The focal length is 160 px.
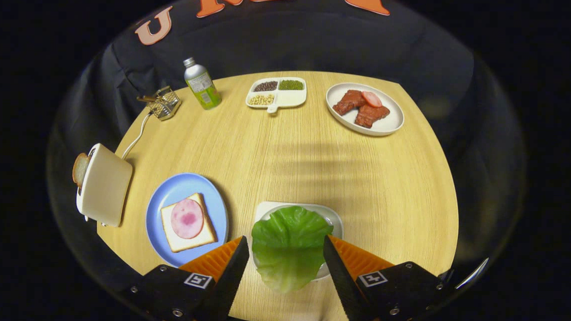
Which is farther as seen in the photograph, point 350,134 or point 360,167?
point 350,134

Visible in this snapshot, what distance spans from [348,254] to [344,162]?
0.217 m

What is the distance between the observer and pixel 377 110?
33.6 cm

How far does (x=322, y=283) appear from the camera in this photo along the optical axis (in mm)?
180

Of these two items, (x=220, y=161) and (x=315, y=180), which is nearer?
(x=315, y=180)

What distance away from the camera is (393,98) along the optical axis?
0.388m

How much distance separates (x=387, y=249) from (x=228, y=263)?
0.826ft

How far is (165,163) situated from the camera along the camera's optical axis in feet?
1.122

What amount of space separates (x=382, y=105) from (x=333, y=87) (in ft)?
0.478

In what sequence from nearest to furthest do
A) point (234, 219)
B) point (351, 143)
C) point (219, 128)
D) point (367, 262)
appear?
point (367, 262)
point (234, 219)
point (351, 143)
point (219, 128)

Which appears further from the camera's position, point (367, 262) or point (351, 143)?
point (351, 143)

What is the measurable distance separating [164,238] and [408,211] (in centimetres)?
48.0

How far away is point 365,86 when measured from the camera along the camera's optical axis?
0.387 metres

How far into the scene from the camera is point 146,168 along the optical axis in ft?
1.122

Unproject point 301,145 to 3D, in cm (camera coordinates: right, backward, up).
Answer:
(3.1, -32.1, 3.4)

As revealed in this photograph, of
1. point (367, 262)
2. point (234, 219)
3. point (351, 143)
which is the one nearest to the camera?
point (367, 262)

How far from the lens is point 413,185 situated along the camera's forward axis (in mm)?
246

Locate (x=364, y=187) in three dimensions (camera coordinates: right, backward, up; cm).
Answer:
(13.9, -26.0, -5.3)

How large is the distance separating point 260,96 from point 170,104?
32.7 cm

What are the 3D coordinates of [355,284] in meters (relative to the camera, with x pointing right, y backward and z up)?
(0.038, -0.057, -0.076)

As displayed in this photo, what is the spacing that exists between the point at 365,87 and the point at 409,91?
0.267m

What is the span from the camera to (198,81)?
33.1cm

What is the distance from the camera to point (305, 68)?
51.1 centimetres
